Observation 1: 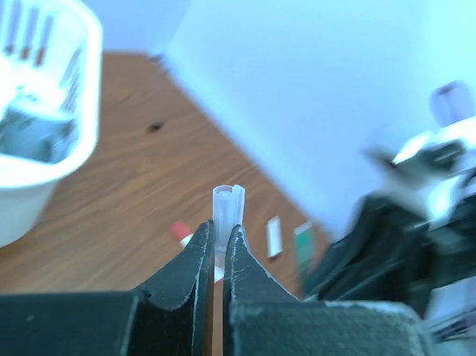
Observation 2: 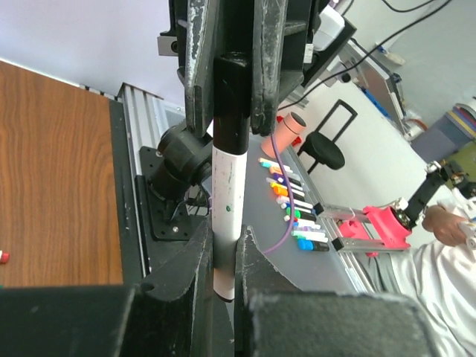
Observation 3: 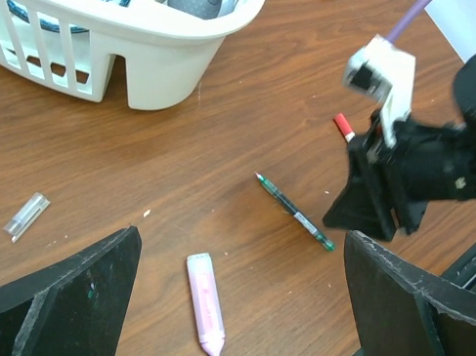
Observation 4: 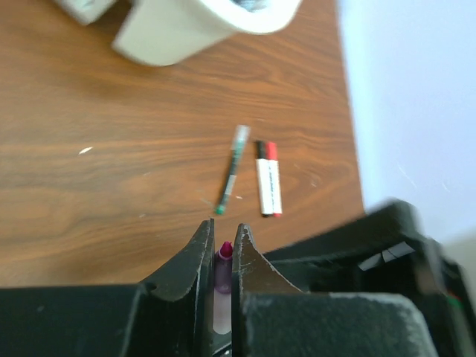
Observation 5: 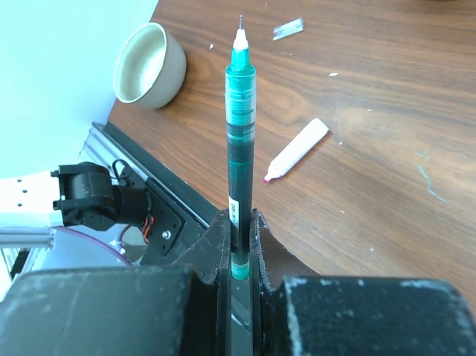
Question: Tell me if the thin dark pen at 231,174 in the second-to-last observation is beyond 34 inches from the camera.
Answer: nope

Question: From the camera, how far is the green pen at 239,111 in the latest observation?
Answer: Close to 4 inches.

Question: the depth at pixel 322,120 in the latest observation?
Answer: Somewhere near 14 inches.

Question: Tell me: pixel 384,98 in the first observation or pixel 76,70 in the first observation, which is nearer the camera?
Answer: Pixel 76,70 in the first observation sits closer.

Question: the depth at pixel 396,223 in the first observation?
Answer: About 9 inches from the camera.

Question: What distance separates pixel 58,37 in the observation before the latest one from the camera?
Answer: Maybe 11 inches.

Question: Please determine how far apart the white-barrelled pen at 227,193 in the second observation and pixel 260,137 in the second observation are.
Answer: roughly 32 inches

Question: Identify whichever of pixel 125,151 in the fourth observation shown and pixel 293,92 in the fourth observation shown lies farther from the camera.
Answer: The more distant is pixel 293,92 in the fourth observation shown.

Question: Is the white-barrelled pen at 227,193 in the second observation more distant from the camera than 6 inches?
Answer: nope

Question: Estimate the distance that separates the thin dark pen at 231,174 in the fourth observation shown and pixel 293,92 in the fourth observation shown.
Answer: ~10 inches

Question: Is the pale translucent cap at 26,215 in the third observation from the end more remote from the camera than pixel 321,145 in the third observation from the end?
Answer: nope

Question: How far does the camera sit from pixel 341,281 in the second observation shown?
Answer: Close to 27 inches.

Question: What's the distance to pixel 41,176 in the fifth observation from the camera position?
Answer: Depth: 15 inches.

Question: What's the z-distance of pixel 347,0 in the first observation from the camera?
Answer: It's 26 inches away.

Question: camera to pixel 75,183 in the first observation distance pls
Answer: Close to 18 inches.

